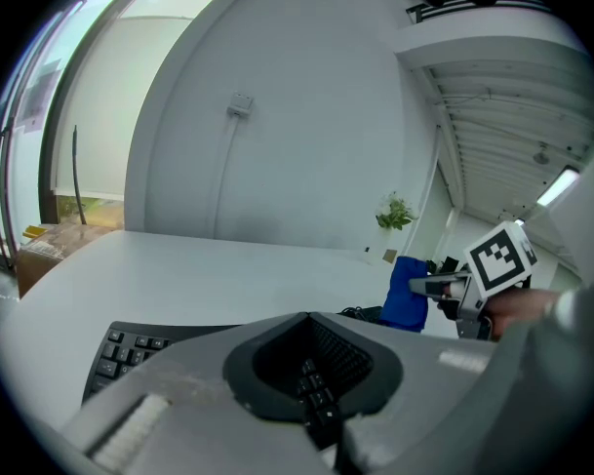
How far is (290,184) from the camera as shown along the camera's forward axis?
0.660m

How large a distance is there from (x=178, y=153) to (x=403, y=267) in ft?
2.458

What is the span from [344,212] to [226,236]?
0.674 metres

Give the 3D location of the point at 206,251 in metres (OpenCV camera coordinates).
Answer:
(-0.253, 0.038, 0.375)

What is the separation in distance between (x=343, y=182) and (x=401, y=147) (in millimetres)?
717

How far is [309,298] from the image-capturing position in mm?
291

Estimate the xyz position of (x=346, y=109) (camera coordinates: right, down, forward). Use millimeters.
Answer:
(262, -697, 620)

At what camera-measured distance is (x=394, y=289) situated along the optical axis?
0.743ft

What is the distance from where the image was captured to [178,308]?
178mm

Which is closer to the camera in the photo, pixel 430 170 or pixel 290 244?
pixel 290 244

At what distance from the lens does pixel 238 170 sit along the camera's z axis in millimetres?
542

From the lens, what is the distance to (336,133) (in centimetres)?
65.3

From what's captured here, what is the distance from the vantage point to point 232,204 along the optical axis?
22.82 inches

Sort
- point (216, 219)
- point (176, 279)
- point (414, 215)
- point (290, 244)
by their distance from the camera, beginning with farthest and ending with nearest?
point (290, 244), point (216, 219), point (414, 215), point (176, 279)

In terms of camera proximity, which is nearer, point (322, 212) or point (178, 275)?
point (178, 275)

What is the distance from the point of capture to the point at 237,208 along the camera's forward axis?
0.594 metres

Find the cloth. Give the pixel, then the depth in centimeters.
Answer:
(407, 296), 20.5 centimeters

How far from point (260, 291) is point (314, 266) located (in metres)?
0.217
